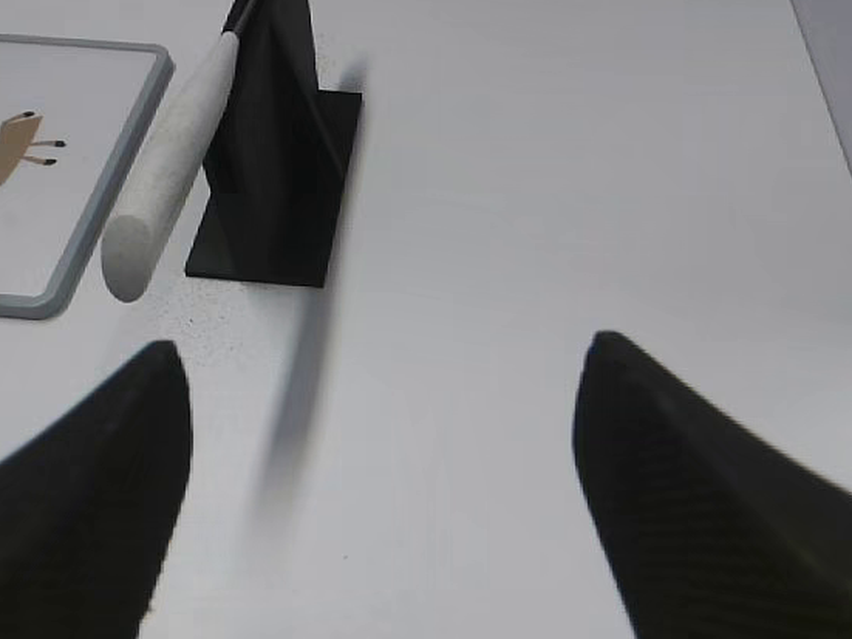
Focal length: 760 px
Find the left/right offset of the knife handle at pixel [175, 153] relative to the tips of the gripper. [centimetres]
left: 7.4
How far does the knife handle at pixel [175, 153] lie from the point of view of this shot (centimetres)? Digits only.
27.6
